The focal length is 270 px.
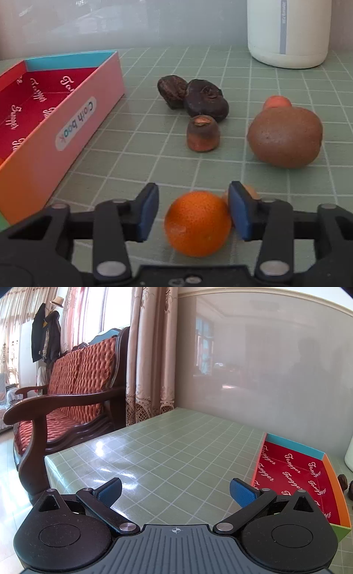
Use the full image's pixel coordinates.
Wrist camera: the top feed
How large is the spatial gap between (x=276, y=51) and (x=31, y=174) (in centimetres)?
33.3

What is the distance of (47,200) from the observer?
0.212 m

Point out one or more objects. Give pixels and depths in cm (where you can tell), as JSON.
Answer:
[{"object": "colourful box", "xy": [52, 139], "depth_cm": 21.5}, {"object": "small orange fruit", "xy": [277, 102]}, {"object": "orange mandarin", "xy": [197, 223], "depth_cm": 12.2}, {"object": "brown kiwi", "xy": [285, 138], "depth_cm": 19.0}]

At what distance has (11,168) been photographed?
0.169 m

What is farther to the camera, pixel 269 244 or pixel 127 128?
pixel 127 128

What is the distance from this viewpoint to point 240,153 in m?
0.235

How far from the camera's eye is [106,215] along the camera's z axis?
3.38 inches

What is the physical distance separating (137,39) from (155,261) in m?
0.476

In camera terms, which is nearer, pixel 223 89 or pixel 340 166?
pixel 340 166

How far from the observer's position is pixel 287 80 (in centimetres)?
33.4

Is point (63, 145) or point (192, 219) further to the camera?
point (63, 145)

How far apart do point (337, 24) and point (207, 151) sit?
0.375 meters

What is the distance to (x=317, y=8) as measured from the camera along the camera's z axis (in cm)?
30.3

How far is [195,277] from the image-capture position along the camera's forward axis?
0.057 meters

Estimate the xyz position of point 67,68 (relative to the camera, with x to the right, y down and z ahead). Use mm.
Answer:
(-153, -102, 354)

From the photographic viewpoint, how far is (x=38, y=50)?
61.9 centimetres

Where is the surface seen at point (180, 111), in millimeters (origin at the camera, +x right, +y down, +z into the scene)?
(4, -35, 303)

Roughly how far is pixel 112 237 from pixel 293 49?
35.3 centimetres
